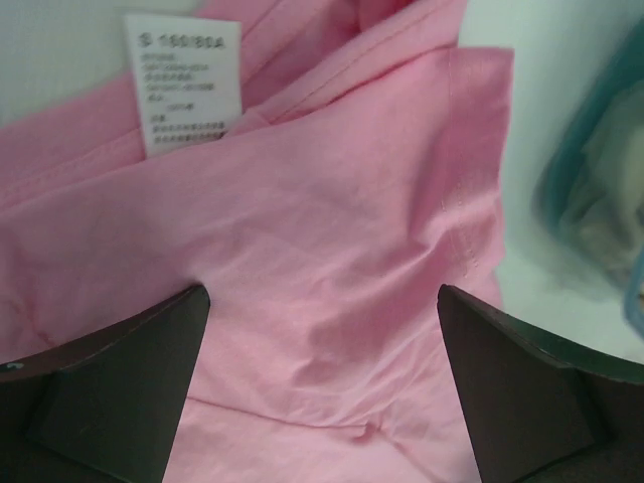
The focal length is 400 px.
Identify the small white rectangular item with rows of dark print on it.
It is a printed tag attached to the pink fabric.
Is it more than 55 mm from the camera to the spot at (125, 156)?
yes
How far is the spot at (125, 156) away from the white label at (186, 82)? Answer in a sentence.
The estimated distance from the white label at (186, 82) to the spot at (125, 156) is 29 mm.
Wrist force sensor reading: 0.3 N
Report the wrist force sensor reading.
0.3 N
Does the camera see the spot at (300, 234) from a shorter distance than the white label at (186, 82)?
no
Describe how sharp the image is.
Soft and somewhat blurry.
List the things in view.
A pink garment with a white printed label, two dark gripper fingers, a pale surface and part of a blue-rimmed object at the right edge.
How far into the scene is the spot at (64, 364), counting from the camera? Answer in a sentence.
The range from the camera to the spot at (64, 364) is 75 mm.
